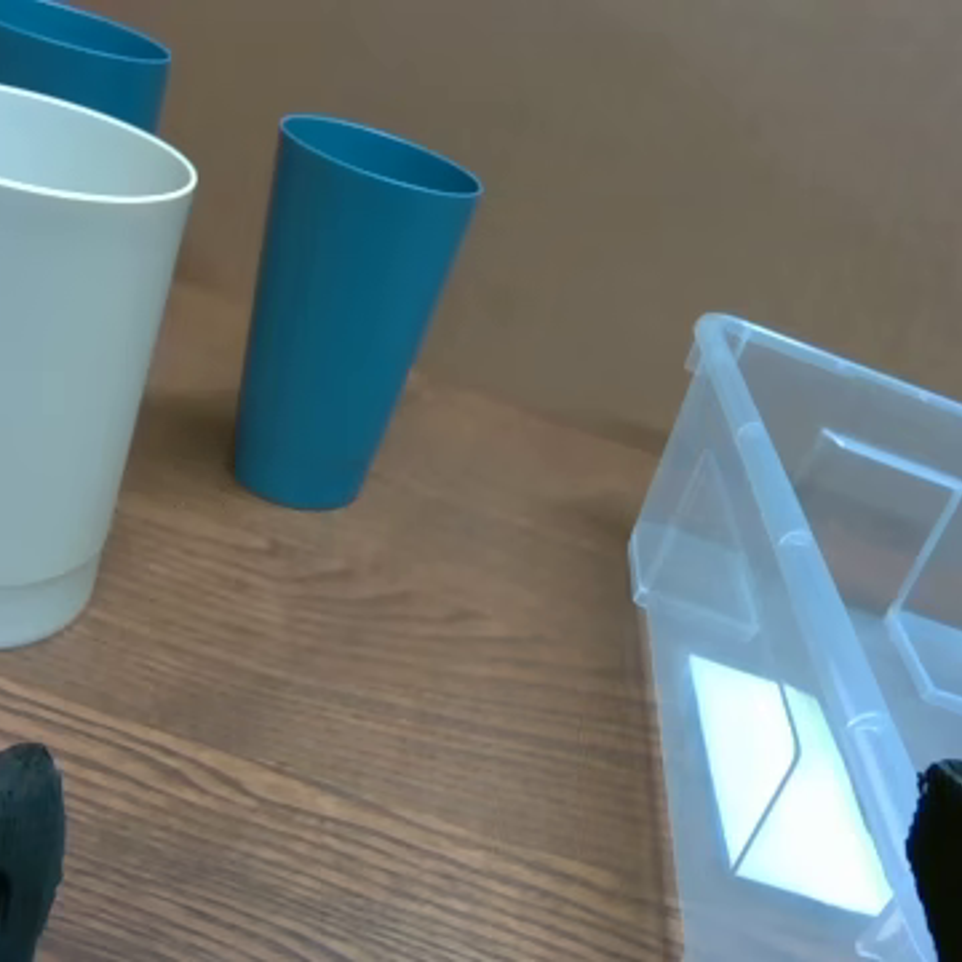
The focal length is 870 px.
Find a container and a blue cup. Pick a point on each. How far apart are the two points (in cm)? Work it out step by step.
Container: at (928, 586), depth: about 51.3 cm
Blue cup: at (370, 212), depth: about 34.0 cm
Difference in the image plane: about 34.9 cm
Depth difference = 51.3 - 34.0 = 17.3 cm
Total distance = sqrt(difference in the image plane^2 + depth difference^2) = sqrt(34.9^2 + 17.3^2) = 39.0 cm
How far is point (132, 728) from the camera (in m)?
0.284
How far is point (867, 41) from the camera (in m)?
0.495
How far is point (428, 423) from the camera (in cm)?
54.7
